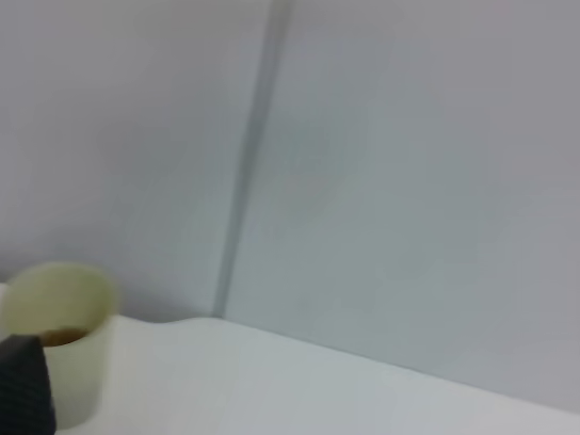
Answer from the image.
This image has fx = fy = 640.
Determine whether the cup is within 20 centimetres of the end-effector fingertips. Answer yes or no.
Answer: No.
